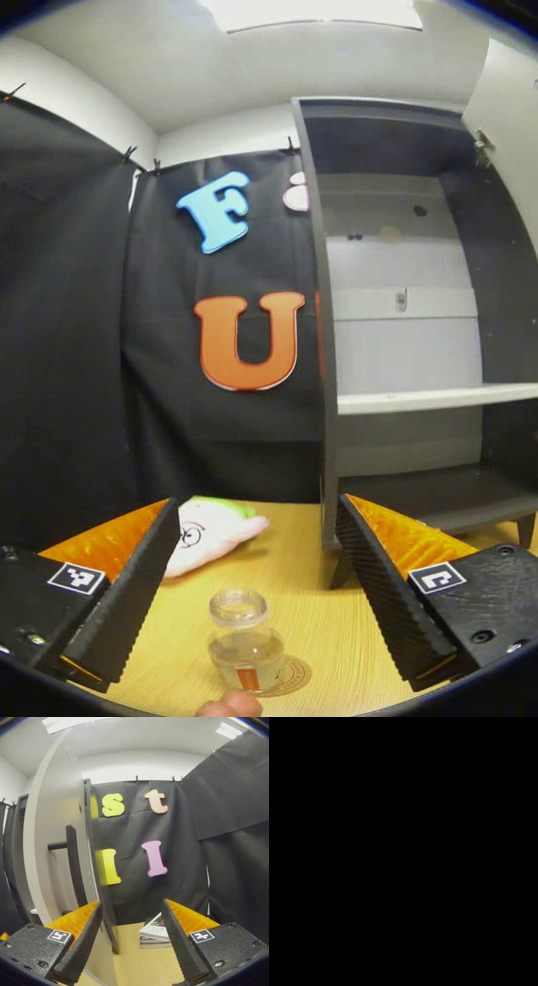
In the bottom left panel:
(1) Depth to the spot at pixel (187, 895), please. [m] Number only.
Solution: 0.278
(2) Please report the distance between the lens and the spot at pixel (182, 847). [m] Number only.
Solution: 0.288
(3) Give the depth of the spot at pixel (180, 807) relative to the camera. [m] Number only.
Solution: 0.296
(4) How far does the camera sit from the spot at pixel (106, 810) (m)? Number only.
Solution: 0.280
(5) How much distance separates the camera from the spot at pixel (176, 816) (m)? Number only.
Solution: 0.294
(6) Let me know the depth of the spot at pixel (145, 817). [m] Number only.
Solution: 0.298
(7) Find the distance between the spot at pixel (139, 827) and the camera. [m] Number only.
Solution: 0.294
